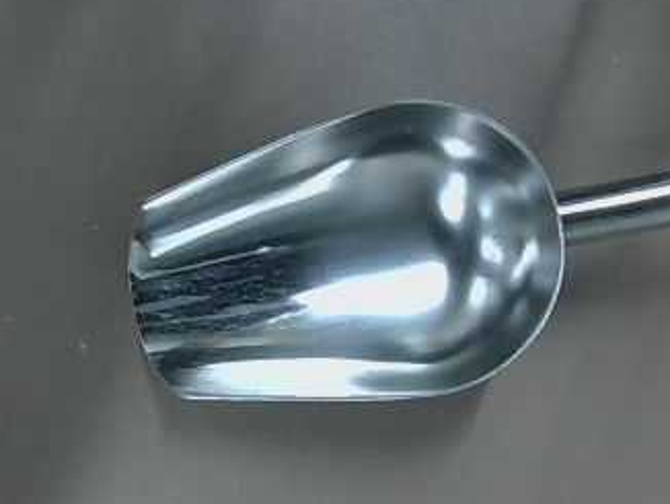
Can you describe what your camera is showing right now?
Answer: A shiny metal scoop lies on a plain grey-brown surface, with its handle running out of view on the right.
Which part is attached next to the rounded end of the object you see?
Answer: A metal handle
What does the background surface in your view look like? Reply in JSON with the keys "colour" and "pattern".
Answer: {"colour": "grey-brown", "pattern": "plain"}
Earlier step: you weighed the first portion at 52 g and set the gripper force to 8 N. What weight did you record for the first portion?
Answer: 52 g
Work out how far point (375, 188) is from the camera's viewpoint. (Unit: mm) Reply in plain English.
Answer: From where the picture was taken, point (375, 188) is about 322mm away.
